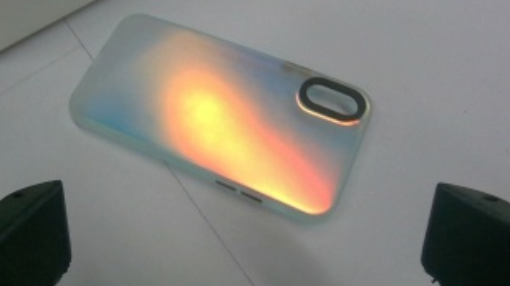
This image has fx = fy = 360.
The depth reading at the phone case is 181 millimetres.
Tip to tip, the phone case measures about 147 millimetres.
